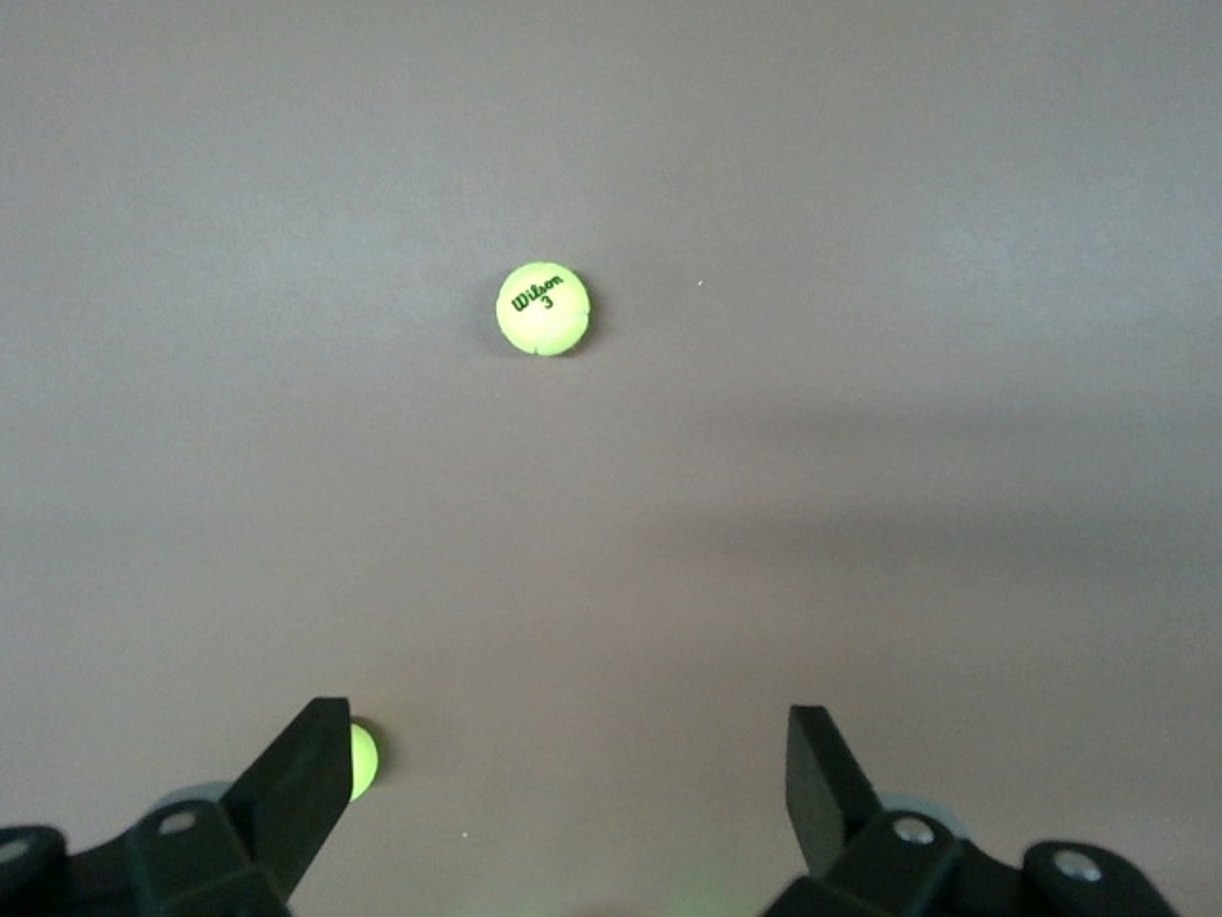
Operator: What depth does the camera see the ball at 545,300 at? Roughly is fine.
Robot: The camera is 21 in from the ball at 545,300.
Operator: the ball at 545,300 how wide
Roughly is fine.
Robot: It measures about 3 in.
